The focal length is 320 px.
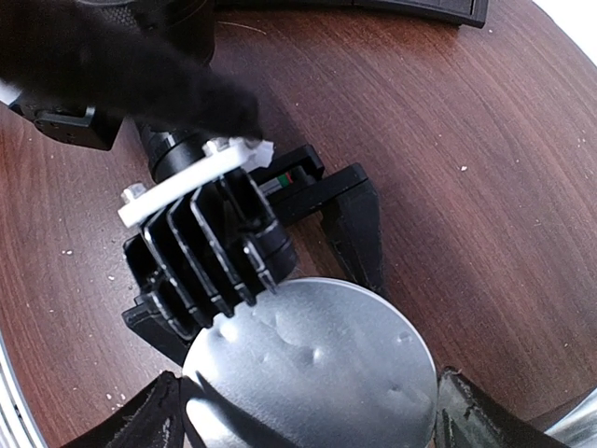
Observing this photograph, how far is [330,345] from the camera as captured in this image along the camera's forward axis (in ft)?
0.295

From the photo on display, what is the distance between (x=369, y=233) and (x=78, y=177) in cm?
23.9

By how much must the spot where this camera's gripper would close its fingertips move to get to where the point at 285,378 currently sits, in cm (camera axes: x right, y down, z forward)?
(-0.7, -0.8, -0.5)

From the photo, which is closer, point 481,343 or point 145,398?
point 145,398

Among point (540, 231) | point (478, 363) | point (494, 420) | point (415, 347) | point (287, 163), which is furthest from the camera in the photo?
point (540, 231)

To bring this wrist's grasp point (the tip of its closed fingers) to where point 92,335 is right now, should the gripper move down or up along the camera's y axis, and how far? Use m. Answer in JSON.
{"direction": "down", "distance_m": 0.029}

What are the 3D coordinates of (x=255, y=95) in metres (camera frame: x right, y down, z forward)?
(-0.037, -0.098, 0.230)

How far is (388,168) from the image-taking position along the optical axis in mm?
210

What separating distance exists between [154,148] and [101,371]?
166 mm

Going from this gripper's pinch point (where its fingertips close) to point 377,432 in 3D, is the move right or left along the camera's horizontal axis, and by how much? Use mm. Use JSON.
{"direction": "right", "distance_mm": 21}

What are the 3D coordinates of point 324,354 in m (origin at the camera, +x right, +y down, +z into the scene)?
(0.006, 0.040, 0.089)

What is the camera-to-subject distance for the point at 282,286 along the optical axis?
9.8cm

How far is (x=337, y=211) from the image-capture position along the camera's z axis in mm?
144

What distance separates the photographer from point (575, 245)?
0.188m

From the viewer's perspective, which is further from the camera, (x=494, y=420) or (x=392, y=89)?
(x=392, y=89)

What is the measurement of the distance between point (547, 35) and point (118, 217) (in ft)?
1.563

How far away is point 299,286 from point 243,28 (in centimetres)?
25.8

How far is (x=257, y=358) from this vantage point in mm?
89

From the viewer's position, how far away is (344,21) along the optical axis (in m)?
0.249

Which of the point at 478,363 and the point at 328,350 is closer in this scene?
the point at 328,350

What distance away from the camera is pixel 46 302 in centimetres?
19.5

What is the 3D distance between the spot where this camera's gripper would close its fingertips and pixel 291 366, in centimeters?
1.3

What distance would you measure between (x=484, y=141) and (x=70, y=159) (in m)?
0.350

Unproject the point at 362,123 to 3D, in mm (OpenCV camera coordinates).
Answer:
(43, -71, 220)

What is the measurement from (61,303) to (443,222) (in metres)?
0.293

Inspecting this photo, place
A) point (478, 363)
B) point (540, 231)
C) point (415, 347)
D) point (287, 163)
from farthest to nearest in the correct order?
point (540, 231) > point (478, 363) > point (287, 163) > point (415, 347)

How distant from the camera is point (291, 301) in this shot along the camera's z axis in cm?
9.5
